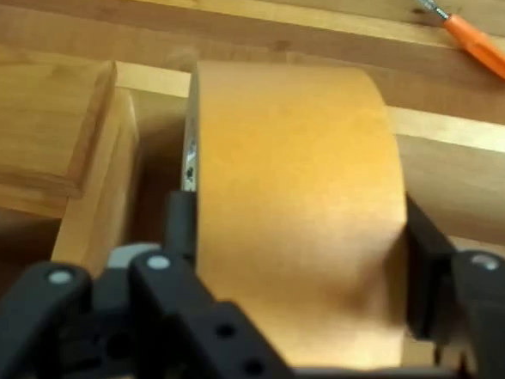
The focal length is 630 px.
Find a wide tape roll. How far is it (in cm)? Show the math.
Position in the image: (294, 172)
Edge pixels: (198, 214), (406, 216)
Span in pixels = sqrt((406 - 198)**2 + (216 - 214)**2) = 208 px
Physical span ~ 4.8 cm
Distance from the camera = focal length * physical span / span in pixels = 630 * 4.8 / 208 = 14.5 cm
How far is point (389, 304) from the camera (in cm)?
14.4
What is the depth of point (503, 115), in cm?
52.2
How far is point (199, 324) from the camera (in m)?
0.10
